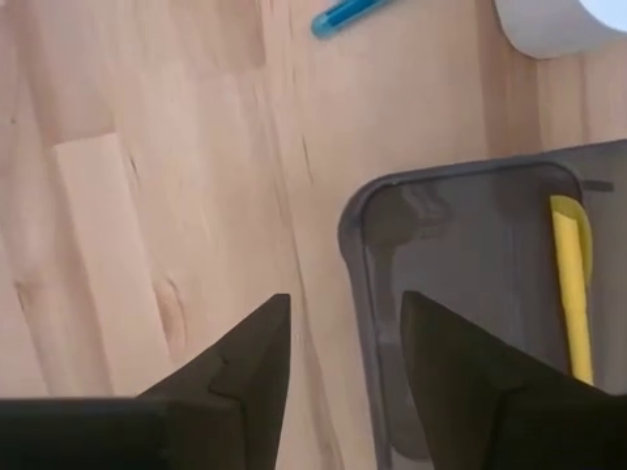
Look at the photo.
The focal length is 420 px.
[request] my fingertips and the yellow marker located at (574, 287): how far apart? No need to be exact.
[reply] 17 cm.
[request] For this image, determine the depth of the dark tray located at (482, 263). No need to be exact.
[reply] 24 cm.
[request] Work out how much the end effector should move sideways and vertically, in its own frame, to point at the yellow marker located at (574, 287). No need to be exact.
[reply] Right by 13 cm / down by 5 cm.
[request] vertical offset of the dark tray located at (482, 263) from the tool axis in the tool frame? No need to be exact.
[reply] Down by 4 cm.
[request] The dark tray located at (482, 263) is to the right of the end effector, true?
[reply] Yep.
